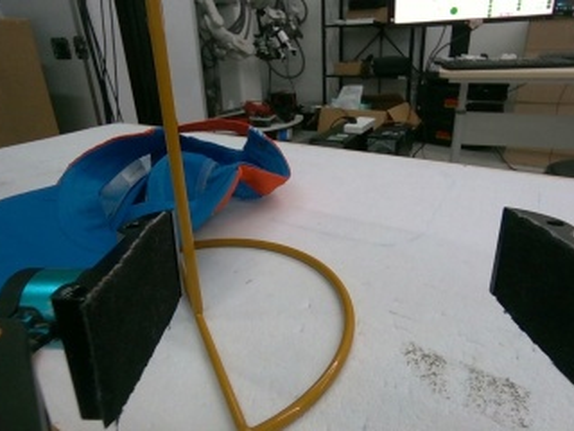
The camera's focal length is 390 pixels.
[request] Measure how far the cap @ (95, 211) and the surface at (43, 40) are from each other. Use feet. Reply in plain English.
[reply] About 7.5 feet, straight-line.
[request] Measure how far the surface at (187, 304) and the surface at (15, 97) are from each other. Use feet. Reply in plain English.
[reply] About 6.5 feet, straight-line.
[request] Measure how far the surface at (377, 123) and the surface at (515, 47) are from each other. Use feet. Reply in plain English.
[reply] About 4.4 feet, straight-line.
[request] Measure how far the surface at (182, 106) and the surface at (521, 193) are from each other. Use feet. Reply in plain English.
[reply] About 7.7 feet, straight-line.
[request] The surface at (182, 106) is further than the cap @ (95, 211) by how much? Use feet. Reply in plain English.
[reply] 6.9 feet.
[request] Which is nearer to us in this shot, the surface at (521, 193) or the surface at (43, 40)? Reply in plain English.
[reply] The surface at (521, 193) is nearer the lens.
